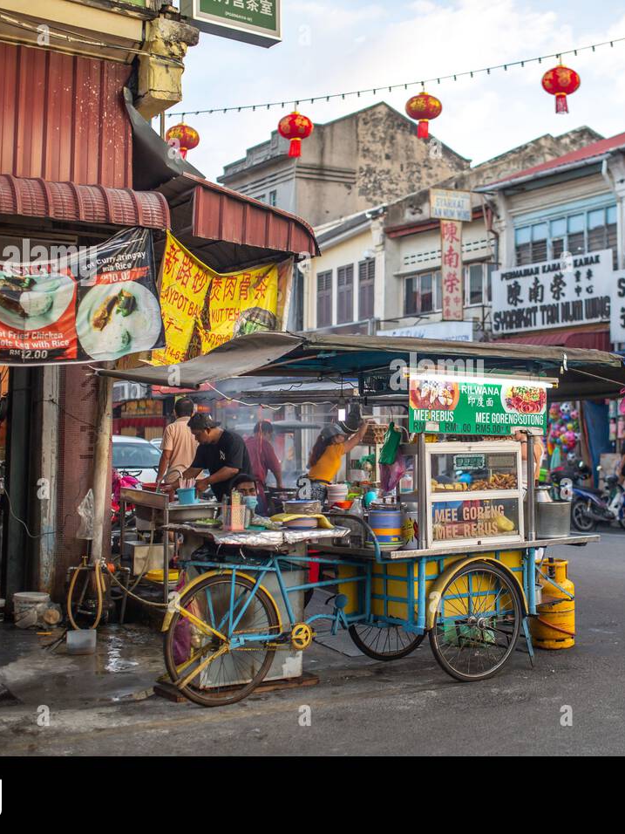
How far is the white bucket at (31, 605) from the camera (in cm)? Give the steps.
Opposite edges: (11, 601), (51, 601)
Physical size ≈ 33.5 cm
Size in pixels = 51 − 11 = 40 px
Focal length ≈ 990 px
Distance = focal length × physical size / size in pixels = 990 × 33.5 / 40 = 829.1 cm
